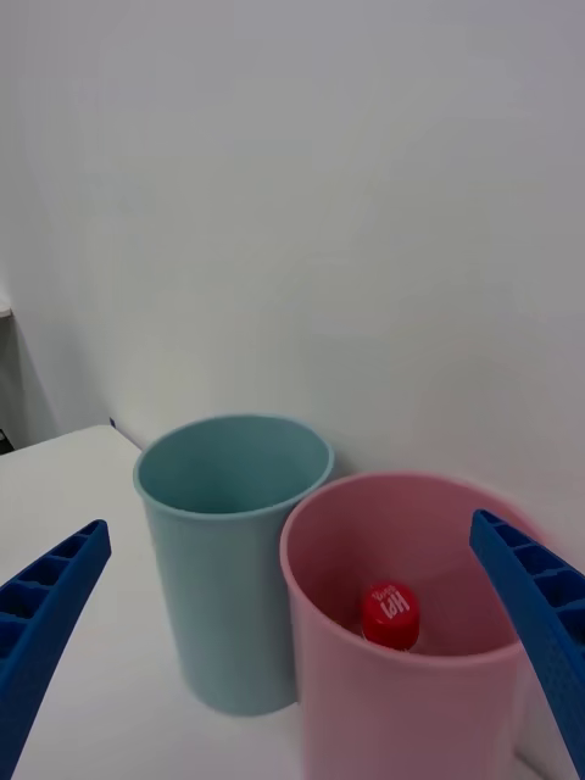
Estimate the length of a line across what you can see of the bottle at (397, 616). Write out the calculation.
Real size ≈ 4.2 cm
Edges: (362, 613), (419, 619)
Apparent size = √((419 − 362)² + (619 − 613)²) = 57 px
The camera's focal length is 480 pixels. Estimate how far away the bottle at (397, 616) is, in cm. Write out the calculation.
Distance from the camera = focal length × real size / apparent size = 480 × 4.2 / 57 = 35.4 cm
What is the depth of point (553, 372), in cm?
28.1
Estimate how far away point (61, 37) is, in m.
0.649
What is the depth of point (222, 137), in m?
0.452
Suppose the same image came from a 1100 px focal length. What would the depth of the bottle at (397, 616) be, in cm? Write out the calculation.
Distance from the camera = focal length × real size / apparent size = 1100 × 4.2 / 57 = 81.1 cm
